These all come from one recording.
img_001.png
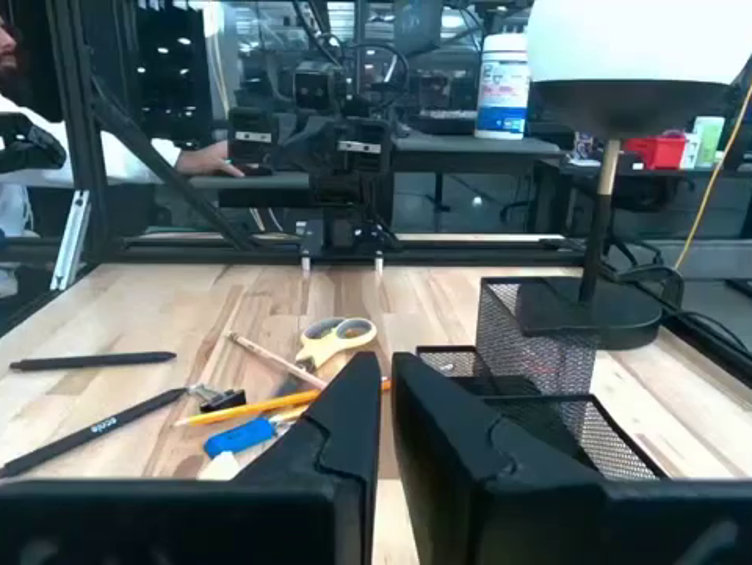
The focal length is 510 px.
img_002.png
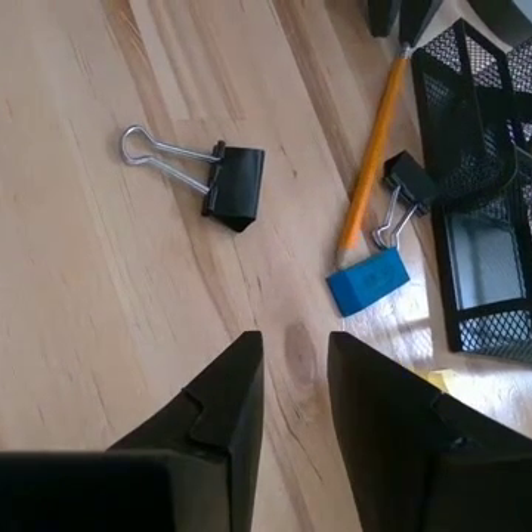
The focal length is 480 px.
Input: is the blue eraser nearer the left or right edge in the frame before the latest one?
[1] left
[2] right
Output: [1]
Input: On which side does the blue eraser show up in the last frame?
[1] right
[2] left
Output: [1]
